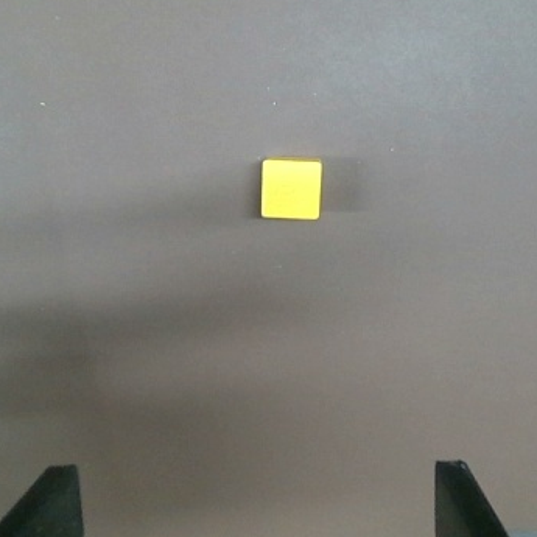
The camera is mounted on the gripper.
Question: From the jaws, how far left or right is the yellow block near column 290, row 189?
Answer: Should be 0.8 cm to the right.

Question: How much does the wrist need to advance for the fingertips to be even with the yellow block near column 290, row 189?
Answer: Approximately 36.7 cm.

Question: Looking through the gripper camera, what's the vertical distance between the gripper's aim line and the yellow block near column 290, row 189?
Answer: Approximately 7.3 cm up.

